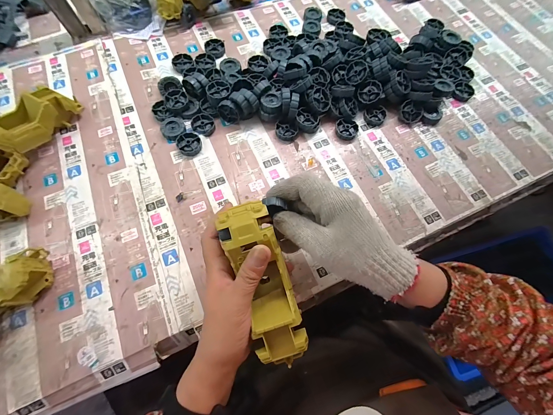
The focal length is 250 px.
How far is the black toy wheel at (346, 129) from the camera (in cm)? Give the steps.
Edges: (335, 129), (358, 129)
True span ≈ 4.1 cm
Apparent span = 358 − 335 = 23 px
Depth = focal length × true span / apparent span = 250 × 4.1 / 23 = 44.6 cm
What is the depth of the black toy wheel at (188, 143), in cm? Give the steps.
Edges: (175, 144), (202, 144)
True span ≈ 4.3 cm
Apparent span = 202 − 175 = 27 px
Depth = focal length × true span / apparent span = 250 × 4.3 / 27 = 39.8 cm
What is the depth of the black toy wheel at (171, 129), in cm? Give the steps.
Edges: (160, 128), (186, 128)
True span ≈ 4.4 cm
Apparent span = 186 − 160 = 26 px
Depth = focal length × true span / apparent span = 250 × 4.4 / 26 = 42.3 cm
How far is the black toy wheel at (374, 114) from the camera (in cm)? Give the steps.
Edges: (363, 116), (386, 116)
True span ≈ 4.2 cm
Apparent span = 386 − 363 = 23 px
Depth = focal length × true span / apparent span = 250 × 4.2 / 23 = 45.7 cm
